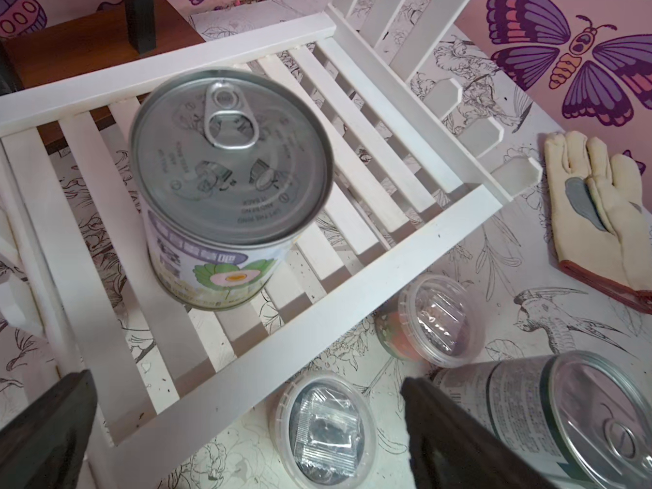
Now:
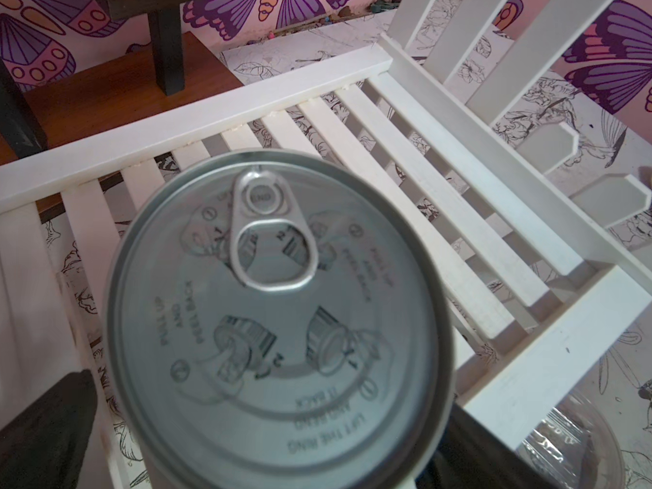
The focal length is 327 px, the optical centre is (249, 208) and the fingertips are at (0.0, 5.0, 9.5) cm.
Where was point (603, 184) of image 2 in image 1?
[475, 124]
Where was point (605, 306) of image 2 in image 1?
[469, 210]
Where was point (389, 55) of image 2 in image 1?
[333, 23]
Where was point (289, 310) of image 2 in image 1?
[240, 159]
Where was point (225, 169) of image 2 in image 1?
[200, 81]
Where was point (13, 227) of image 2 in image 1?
[19, 146]
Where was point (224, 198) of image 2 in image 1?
[200, 98]
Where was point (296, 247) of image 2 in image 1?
[246, 127]
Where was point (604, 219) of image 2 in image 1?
[476, 151]
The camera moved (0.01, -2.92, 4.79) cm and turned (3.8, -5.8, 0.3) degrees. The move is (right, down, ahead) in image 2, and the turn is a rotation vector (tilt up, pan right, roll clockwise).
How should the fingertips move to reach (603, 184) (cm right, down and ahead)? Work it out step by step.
Match in image 1: (475, 124)
Lens distortion: small
With the camera's turn undone = (475, 124) rotated by (-3.8, 5.8, -0.3) degrees = (523, 140)
Parallax in x = 523 − 603 = -80 px
Pixels from centre = 523 − 249 = 274 px
Depth = (focal length × move right − pixels from centre × move ahead) / parallax = (327 × 0.01 − 274 × 4.79) / (-80) = (3.27 − 1312.46) / (-80) = -1309.19 / (-80) = 16.4 cm
Right of the camera ≈ 17.9 cm
Down from the camera ≈ -1.1 cm
From the fingertips = (right, down, depth) − fingertips = (17.9, -1.1, 16.4) − (0.0, 5.0, 9.5) = (17.9, -6.1, 6.9) cm
Is that point where the fingertips would close? no
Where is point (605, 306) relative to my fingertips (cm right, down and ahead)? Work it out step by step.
Match in image 1: (469, 210)
Lens distortion: small
With the camera's turn undone = (469, 210) rotated by (-3.8, 5.8, -0.3) degrees = (522, 231)
Parallax in x = 522 − 605 = -83 px
Pixels from centre = 522 − 249 = 273 px
Depth = (focal length × move right − pixels from centre × move ahead) / parallax = (327 × 0.01 − 273 × 4.79) / (-83) = (3.27 − 1307.67) / (-83) = -1304.4 / (-83) = 15.7 cm
Right of the camera ≈ 17.2 cm
Down from the camera ≈ 4.4 cm
From the fingertips = (right, down, depth) − fingertips = (17.2, 4.4, 15.7) − (0.0, 5.0, 9.5) = (17.2, -0.6, 6.2) cm
Is that point where the fingertips would close? no
